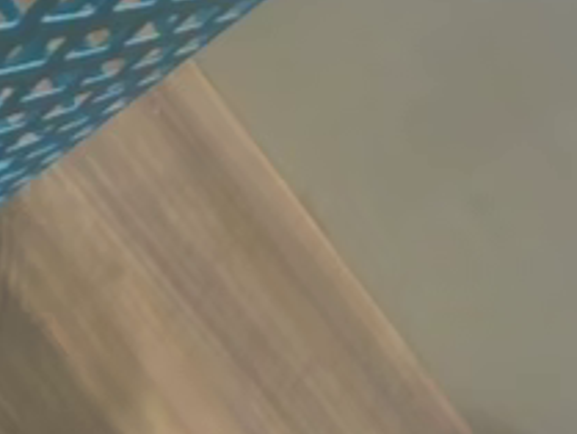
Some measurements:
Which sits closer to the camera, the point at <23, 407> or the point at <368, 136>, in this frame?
The point at <23, 407>.

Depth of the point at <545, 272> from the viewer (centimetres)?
79.0 centimetres.

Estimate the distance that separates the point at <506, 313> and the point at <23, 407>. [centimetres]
47.8 centimetres.

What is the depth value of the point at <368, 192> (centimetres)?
82.1 centimetres.

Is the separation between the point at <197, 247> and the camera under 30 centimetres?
No.

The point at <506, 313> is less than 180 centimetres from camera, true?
Yes.

